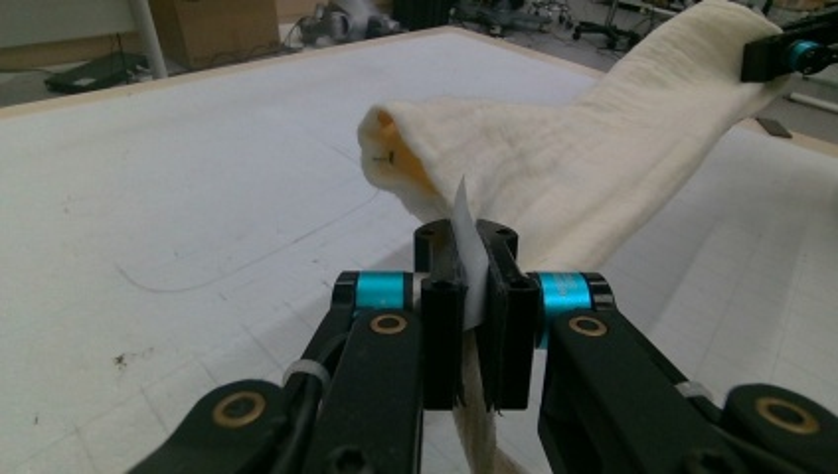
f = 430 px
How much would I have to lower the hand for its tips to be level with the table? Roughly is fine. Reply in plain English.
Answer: The tips are 7 cm up.
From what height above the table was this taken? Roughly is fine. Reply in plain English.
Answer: It's 15 cm up.
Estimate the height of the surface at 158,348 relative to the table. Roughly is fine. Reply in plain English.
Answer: It's 0 cm up.
